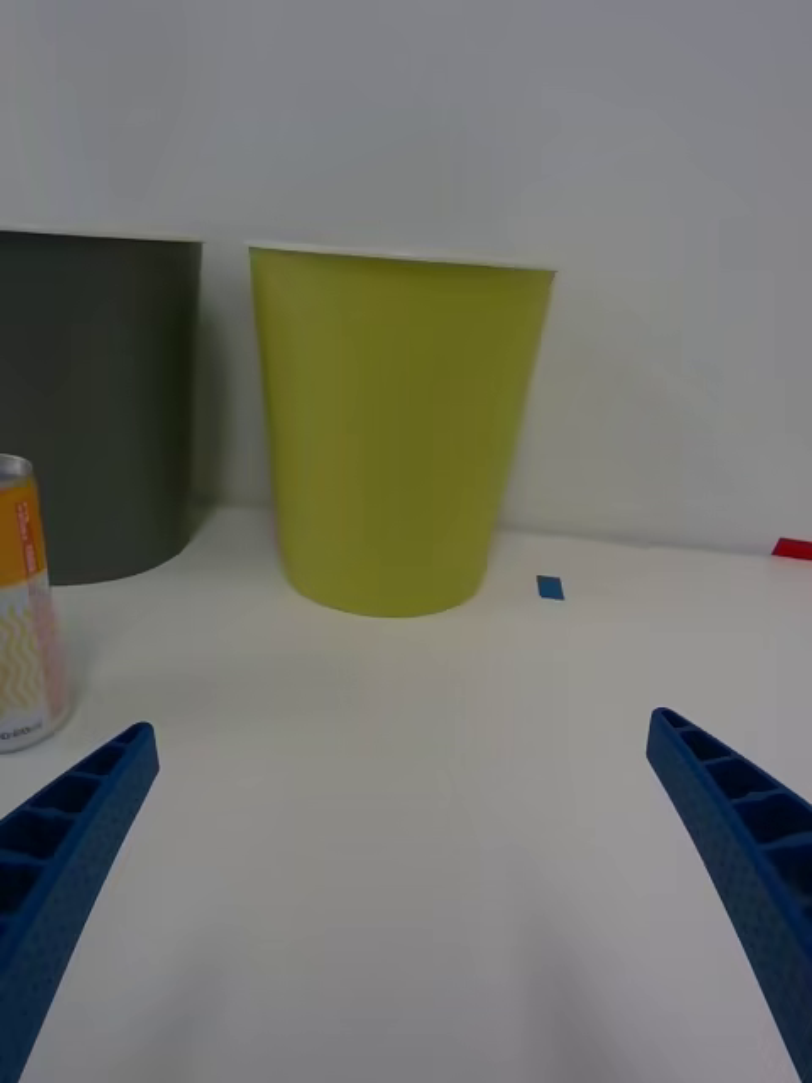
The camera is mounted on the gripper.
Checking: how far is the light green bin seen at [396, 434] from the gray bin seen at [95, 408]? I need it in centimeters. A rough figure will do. Roughly 19cm in a straight line.
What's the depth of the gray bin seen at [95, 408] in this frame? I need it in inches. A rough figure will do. Roughly 16in.
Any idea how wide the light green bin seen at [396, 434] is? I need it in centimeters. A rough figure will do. About 17cm across.
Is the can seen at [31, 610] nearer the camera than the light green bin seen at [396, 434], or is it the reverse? The can is in front.
